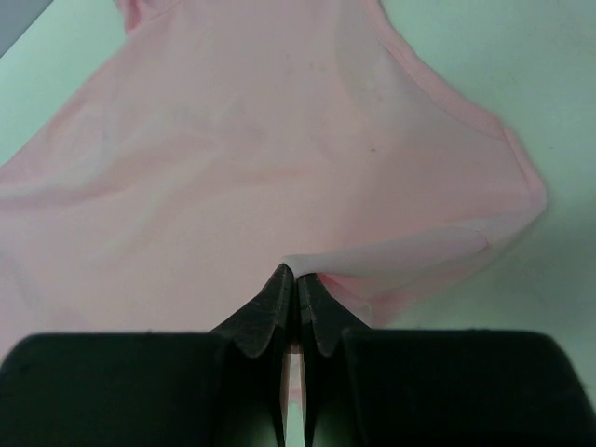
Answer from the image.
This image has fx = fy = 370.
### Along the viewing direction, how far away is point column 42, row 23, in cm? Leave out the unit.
44.4

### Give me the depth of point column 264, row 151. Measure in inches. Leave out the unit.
12.5

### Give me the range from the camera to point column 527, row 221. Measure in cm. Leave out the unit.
24.0

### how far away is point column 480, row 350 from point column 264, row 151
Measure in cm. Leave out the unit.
29.7

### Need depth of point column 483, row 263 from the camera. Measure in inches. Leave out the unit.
9.7

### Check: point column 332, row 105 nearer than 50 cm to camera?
yes

